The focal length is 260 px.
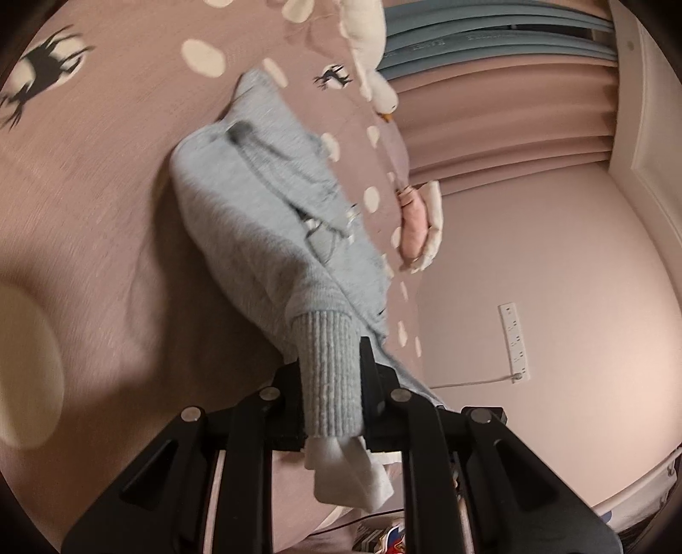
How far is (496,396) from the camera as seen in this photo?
99.2 centimetres

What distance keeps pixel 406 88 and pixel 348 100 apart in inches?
33.29

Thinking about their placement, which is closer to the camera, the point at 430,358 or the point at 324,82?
the point at 324,82

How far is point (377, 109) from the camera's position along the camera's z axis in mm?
913

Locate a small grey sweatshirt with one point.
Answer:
(256, 222)

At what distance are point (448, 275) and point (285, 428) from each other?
57.33 inches

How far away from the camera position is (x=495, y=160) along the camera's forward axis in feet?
4.470

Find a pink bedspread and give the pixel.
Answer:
[94, 205]

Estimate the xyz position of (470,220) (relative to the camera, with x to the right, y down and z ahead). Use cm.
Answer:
(80.8, -37.0, 148.1)

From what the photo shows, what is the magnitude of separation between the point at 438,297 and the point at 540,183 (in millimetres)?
1128

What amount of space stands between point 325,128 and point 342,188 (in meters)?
0.136

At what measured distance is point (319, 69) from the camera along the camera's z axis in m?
0.418

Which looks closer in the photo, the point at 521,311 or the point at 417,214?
the point at 417,214

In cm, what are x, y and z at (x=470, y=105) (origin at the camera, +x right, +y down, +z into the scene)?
(70.2, -94.8, 107.1)

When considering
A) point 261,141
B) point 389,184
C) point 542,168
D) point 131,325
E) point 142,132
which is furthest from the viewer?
point 542,168

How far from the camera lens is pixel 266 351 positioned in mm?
189

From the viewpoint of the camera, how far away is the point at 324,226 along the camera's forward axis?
0.335m

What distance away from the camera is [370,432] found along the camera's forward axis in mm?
69

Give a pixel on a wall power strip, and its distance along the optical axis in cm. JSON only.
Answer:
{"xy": [516, 341], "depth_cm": 106.1}

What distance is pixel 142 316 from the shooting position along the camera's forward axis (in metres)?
0.108
